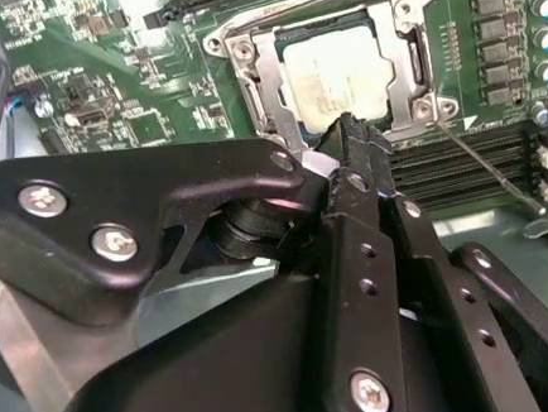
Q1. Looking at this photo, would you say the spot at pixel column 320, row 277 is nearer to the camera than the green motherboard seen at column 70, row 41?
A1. yes

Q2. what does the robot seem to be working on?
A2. computer hardware assembly or repair

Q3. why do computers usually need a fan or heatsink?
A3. they carry heat away so the parts don't overheat.

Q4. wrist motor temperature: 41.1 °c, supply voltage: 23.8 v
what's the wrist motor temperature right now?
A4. the wrist motor temperature is 41.1 °c.

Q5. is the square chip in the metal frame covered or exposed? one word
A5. exposed

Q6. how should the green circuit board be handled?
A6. gently, avoiding static

